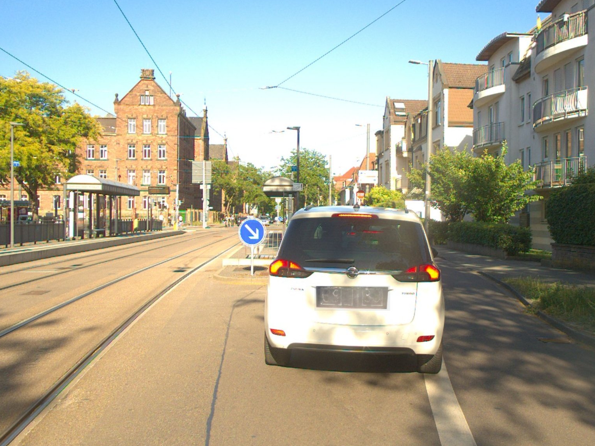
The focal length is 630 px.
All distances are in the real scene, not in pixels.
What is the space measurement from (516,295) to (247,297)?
5711 mm

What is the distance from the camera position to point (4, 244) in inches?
959

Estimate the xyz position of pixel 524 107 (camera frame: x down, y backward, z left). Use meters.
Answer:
(-5.95, -33.37, -12.21)

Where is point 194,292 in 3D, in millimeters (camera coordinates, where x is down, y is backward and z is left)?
(1337, -12859, 2074)

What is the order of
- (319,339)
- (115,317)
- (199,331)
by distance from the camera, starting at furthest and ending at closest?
(115,317), (199,331), (319,339)

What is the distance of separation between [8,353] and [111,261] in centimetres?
1480

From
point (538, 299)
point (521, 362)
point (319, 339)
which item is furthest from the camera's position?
point (538, 299)

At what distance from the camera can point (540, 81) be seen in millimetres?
29834

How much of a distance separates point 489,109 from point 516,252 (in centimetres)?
1679

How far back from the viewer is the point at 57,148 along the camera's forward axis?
177 ft

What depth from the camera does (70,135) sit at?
5669cm

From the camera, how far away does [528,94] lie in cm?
3279

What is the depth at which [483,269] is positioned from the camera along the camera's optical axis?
1849cm

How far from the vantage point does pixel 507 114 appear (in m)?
34.4

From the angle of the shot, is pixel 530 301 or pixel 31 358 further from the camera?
pixel 530 301

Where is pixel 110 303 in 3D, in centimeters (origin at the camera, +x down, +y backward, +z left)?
(136, -1137, 331)

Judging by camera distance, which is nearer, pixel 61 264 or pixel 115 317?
pixel 115 317

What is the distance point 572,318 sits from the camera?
9616mm

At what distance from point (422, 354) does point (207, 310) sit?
5081 mm

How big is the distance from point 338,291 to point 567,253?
1444cm

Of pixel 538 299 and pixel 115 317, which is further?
pixel 538 299

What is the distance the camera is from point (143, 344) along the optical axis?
7692mm

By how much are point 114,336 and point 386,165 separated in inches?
2490
